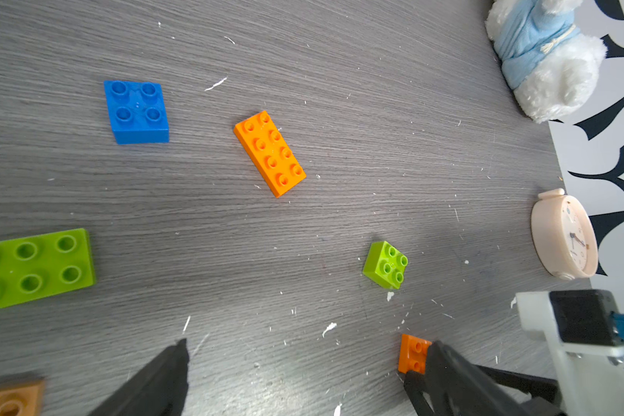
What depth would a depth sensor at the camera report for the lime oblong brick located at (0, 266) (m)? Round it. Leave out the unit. 0.13
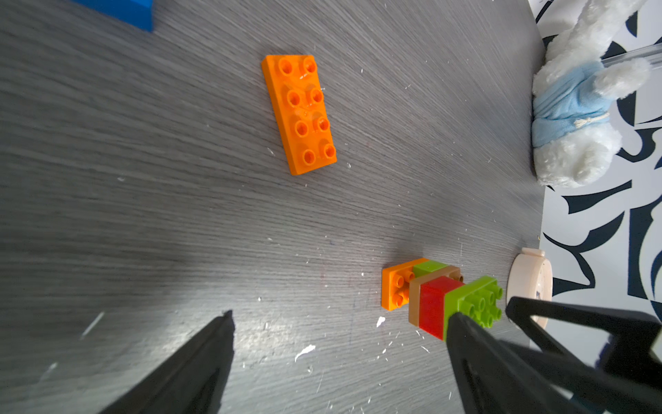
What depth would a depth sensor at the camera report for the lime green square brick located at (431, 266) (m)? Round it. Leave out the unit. 0.21
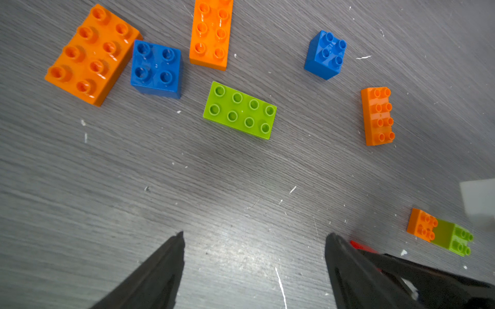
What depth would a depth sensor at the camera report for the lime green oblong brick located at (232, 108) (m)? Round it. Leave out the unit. 0.15
